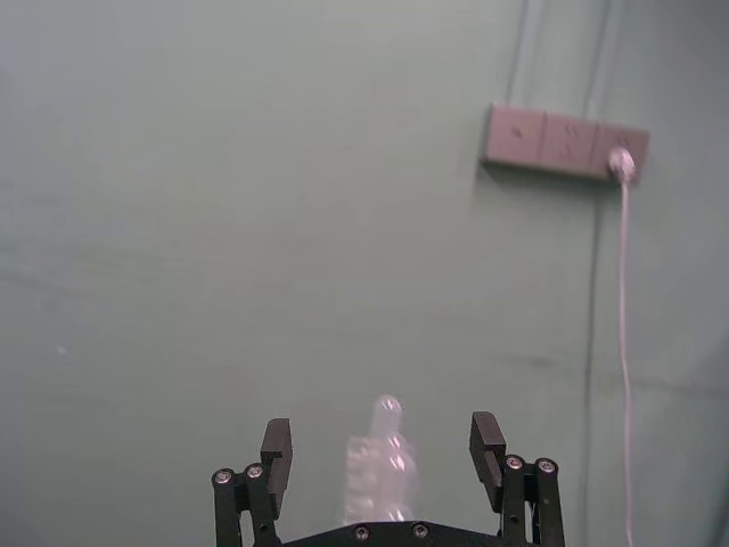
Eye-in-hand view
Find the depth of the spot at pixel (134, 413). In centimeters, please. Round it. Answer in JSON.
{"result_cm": 74}
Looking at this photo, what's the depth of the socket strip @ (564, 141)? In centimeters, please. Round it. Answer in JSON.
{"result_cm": 69}
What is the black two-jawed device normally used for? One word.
Gripping
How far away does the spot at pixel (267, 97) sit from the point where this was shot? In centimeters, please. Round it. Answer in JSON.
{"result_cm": 69}
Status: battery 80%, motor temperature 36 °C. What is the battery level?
The battery level is 80%.
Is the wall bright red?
No, the wall is a dull grey-green.
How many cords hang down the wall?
One cord hangs down the wall.
